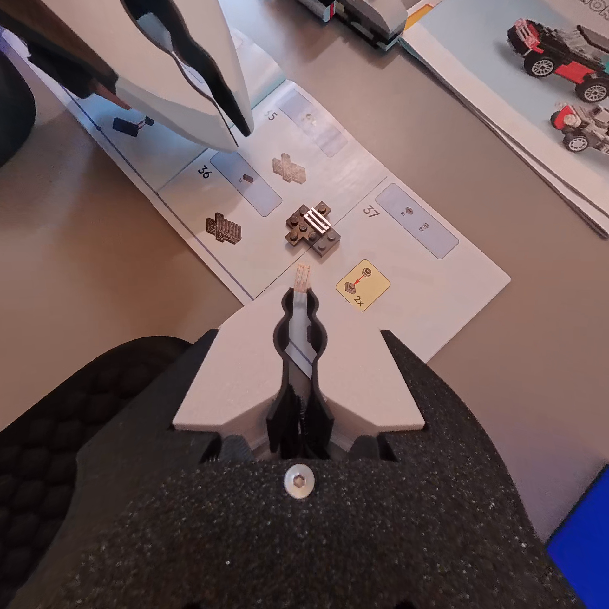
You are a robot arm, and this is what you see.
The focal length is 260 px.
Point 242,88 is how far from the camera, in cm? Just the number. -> 13.3
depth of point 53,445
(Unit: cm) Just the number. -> 13.5
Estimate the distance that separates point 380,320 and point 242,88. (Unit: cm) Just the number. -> 14.5
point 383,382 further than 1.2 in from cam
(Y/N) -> Y
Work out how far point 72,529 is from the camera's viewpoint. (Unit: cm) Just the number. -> 4.7
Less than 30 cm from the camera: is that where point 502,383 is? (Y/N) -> Y
